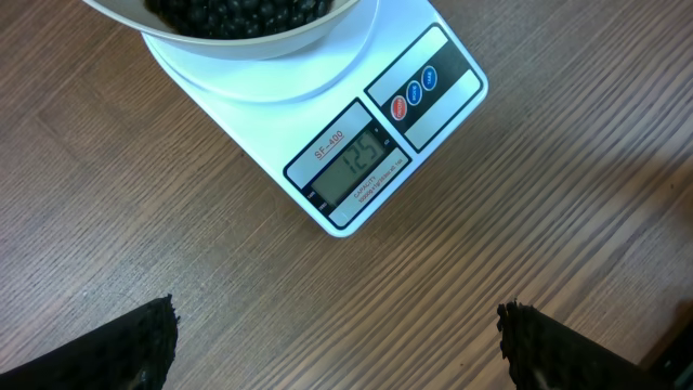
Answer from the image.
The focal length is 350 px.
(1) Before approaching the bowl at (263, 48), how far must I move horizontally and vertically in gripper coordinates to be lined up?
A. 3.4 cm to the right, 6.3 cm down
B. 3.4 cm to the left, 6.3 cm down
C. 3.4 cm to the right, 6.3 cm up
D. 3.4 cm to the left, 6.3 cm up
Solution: D. 3.4 cm to the left, 6.3 cm up
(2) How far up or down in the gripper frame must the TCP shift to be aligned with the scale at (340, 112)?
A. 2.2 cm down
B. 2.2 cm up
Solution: B. 2.2 cm up
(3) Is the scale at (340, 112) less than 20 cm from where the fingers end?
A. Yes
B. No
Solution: A. Yes
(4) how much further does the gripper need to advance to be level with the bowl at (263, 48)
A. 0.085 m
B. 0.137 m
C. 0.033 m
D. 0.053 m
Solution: A. 0.085 m
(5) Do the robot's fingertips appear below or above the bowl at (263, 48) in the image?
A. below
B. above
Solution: A. below
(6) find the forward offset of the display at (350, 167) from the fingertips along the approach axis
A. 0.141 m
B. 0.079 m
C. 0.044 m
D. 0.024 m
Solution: A. 0.141 m
